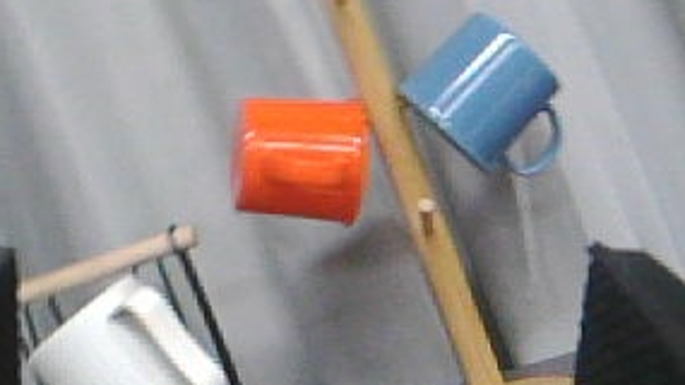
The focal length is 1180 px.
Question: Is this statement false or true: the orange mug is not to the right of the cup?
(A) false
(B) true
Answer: A

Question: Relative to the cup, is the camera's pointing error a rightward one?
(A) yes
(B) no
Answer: A

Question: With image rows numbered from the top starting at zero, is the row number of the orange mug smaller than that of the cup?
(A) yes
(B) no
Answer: A

